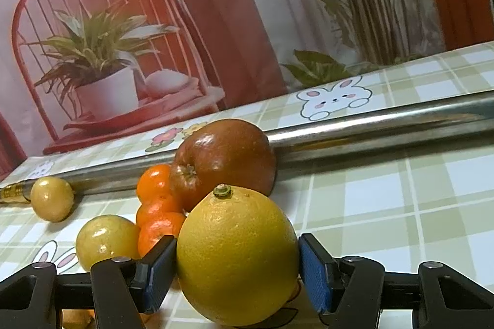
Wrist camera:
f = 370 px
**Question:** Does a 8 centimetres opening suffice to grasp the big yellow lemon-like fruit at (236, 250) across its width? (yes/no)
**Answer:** yes

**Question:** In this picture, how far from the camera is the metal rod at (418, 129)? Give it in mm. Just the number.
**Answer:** 215

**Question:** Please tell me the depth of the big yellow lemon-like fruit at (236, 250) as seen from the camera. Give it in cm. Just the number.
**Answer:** 11.9

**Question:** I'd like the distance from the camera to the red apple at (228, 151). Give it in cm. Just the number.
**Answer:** 21.6

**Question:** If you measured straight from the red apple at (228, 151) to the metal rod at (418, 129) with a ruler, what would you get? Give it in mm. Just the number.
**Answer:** 122

